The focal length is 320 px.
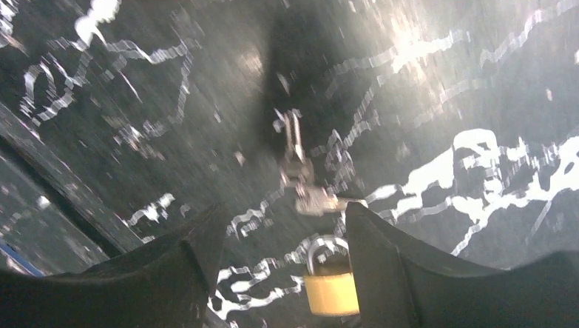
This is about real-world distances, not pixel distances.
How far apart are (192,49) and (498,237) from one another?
19.7 centimetres

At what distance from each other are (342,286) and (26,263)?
0.23m

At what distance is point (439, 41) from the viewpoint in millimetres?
143

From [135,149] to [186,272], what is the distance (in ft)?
0.39

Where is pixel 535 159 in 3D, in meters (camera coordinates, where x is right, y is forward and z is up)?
(0.125, 0.162, 0.002)

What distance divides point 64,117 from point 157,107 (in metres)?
0.06

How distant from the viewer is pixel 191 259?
0.10m

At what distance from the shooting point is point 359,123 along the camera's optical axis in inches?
6.44

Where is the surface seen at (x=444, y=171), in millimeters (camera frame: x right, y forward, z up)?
(83, 170, -4)

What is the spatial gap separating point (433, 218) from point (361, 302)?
0.294 ft

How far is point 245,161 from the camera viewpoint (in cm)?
18.0

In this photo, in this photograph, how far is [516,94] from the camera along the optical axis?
14.9cm

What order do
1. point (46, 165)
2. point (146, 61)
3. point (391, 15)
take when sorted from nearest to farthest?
point (391, 15), point (146, 61), point (46, 165)

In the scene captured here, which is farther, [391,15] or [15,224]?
[15,224]

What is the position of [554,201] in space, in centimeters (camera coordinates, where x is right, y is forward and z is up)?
(14.3, 17.1, -2.0)

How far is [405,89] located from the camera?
15.4 cm

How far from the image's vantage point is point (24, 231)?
0.23 metres

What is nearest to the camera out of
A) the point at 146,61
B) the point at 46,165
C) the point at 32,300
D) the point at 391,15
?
the point at 32,300

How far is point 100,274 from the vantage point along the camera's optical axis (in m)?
0.07

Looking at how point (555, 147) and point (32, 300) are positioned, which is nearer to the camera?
point (32, 300)

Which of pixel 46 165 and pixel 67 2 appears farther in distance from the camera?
pixel 46 165

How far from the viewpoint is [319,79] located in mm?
156

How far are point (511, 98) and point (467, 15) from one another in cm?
4.5
